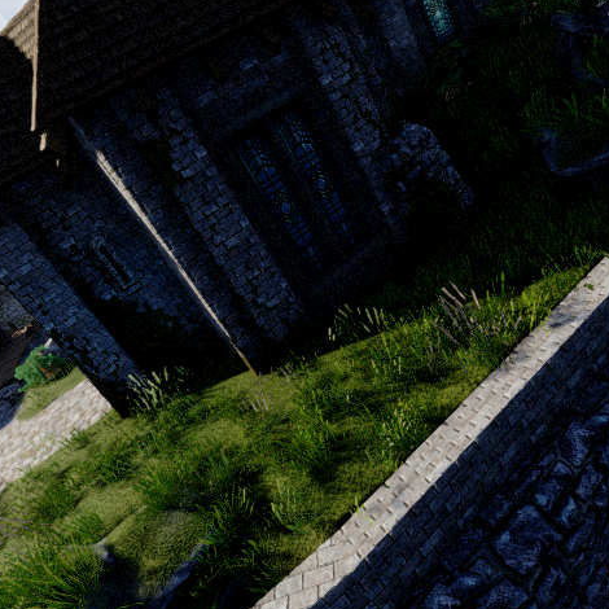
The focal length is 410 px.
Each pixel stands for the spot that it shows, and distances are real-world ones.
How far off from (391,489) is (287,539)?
1.57m

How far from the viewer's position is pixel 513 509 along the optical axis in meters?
5.46

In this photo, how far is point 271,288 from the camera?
841 centimetres

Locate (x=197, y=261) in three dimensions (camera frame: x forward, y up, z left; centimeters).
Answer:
(787, 86, 205)

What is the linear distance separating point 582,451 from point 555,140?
613cm

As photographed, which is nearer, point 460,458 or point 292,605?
point 292,605

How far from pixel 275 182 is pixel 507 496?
6580 millimetres

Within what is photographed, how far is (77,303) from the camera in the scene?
9.63 m

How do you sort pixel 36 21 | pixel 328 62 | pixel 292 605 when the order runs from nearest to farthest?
pixel 292 605 < pixel 36 21 < pixel 328 62

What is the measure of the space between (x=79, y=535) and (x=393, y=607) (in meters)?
5.31

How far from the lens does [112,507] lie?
308 inches

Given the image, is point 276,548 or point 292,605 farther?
point 276,548

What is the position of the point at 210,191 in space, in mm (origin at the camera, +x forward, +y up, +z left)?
(7541, 2126, 1747)

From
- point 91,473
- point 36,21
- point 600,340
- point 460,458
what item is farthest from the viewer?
point 91,473

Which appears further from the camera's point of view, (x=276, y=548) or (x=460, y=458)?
(x=276, y=548)

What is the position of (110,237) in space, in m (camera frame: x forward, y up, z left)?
(9.83, 1.64, 4.66)

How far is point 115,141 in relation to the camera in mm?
6895

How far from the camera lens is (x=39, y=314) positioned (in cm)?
932

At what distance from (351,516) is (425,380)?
227 centimetres

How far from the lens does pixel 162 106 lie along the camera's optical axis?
22.7ft

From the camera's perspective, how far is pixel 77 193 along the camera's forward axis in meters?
9.36

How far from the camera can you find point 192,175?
7349 millimetres

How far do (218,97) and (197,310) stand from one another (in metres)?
5.52
